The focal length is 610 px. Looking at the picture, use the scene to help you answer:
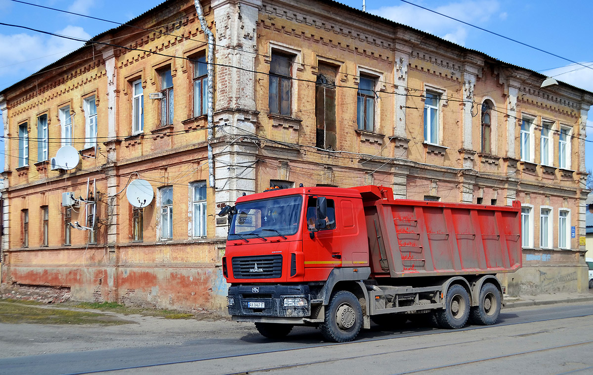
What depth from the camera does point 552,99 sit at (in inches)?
1067

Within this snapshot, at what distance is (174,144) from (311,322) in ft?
30.2

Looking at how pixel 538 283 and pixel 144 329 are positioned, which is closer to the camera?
pixel 144 329

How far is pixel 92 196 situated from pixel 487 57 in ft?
50.7

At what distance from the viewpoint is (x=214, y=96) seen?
54.7 ft

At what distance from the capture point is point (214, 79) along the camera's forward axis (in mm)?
16719

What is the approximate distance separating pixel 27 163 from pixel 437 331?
20.4m

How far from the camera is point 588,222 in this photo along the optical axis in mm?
41625

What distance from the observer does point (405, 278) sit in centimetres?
1291

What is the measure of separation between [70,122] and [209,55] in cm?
947

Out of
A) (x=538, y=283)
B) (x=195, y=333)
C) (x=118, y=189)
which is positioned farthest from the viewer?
(x=538, y=283)

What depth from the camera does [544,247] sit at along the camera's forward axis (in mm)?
26531

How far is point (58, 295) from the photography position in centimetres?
2298

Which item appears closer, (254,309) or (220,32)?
(254,309)

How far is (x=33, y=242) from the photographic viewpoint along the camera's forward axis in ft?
84.4

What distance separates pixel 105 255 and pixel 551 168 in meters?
19.2

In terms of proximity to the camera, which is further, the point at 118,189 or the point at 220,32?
the point at 118,189

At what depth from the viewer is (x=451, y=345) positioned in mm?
10758

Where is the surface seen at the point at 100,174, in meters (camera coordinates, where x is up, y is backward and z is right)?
(0.46, -21.42, -6.90)

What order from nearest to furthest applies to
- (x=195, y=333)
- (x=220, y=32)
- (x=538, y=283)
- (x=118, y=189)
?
(x=195, y=333) < (x=220, y=32) < (x=118, y=189) < (x=538, y=283)

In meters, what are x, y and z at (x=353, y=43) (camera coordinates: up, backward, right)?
(4.52, -19.11, 1.79)

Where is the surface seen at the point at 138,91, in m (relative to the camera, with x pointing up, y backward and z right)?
(3.17, -20.16, -5.23)

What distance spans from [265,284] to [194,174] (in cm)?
692
